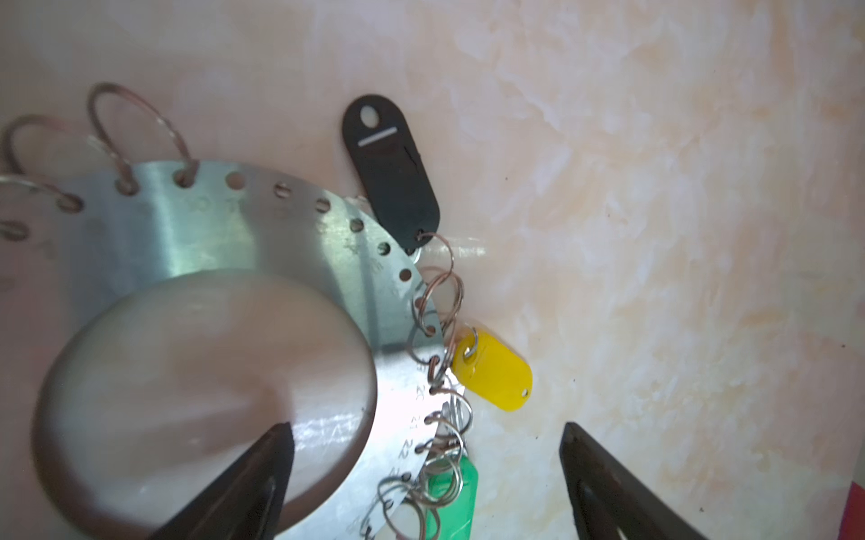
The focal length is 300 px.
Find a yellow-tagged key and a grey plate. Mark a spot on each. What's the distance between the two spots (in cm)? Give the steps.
Yellow-tagged key: pixel (491, 370), depth ≈ 12.8 cm
Grey plate: pixel (94, 255), depth ≈ 7.8 cm
Gap across the image ≈ 12.1 cm
Depth gap = 12.8 - 7.8 = 5.0 cm
Straight-line distance = √(gap across the image² + depth gap²) = √(12.1² + 5.0²) = 13.1 cm
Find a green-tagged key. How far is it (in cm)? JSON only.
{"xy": [457, 514], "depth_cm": 13.3}
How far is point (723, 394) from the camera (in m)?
0.215
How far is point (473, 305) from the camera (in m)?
0.126
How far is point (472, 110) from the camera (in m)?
0.113
